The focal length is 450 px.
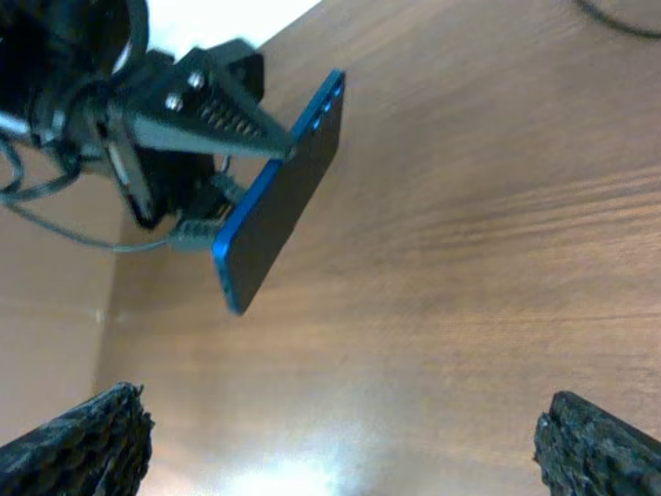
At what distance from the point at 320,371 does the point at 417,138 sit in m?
0.266

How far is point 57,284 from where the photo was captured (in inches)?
35.11

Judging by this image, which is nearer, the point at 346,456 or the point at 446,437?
the point at 446,437

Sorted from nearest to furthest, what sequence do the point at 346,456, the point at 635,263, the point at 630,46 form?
the point at 635,263 < the point at 630,46 < the point at 346,456

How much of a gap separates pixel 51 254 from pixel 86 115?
0.789 meters

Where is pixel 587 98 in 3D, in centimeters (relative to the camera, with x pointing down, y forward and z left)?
(-11.9, 34.6, -20.5)

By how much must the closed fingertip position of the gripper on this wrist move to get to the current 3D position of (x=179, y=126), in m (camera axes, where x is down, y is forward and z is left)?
(-0.095, 0.130, 0.078)

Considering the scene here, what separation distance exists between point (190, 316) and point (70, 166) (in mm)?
453

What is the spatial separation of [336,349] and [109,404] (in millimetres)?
396

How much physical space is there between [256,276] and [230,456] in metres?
0.382

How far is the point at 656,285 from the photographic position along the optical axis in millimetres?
285

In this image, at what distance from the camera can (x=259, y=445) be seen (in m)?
0.518

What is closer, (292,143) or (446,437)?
(292,143)

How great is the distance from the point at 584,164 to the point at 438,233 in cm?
13.4

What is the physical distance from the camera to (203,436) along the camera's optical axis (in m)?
0.599

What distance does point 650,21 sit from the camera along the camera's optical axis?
0.326 meters

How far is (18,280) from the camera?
0.852 meters

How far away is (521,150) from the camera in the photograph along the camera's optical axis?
1.233 ft

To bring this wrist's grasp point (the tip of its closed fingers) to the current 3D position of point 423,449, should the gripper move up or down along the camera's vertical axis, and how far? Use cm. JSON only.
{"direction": "down", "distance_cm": 13.6}

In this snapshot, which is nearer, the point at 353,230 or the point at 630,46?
the point at 630,46

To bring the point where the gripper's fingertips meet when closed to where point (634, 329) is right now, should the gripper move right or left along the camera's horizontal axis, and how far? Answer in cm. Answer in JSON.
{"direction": "right", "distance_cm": 19.9}

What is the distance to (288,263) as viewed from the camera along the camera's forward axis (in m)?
0.560

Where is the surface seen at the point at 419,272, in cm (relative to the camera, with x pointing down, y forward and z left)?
(2.3, 42.0, -8.4)

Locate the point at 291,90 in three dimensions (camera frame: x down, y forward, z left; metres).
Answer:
(-0.231, 0.655, 0.057)

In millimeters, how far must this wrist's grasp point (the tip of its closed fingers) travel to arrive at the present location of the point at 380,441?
344

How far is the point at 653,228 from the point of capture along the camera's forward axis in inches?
11.55

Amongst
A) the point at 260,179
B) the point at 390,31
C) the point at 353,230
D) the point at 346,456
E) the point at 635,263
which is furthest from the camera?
the point at 390,31
